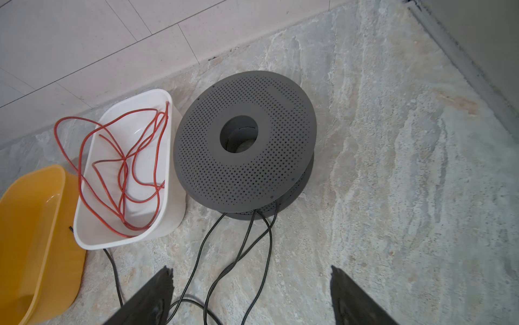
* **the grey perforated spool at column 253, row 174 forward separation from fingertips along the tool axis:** 13.4 cm
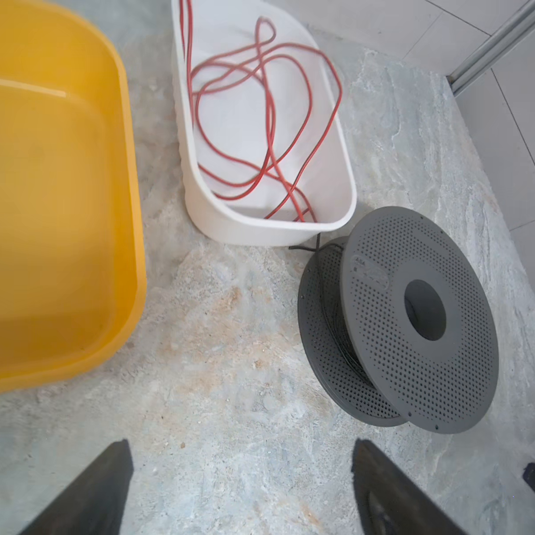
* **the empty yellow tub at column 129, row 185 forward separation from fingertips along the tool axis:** 14.1 cm
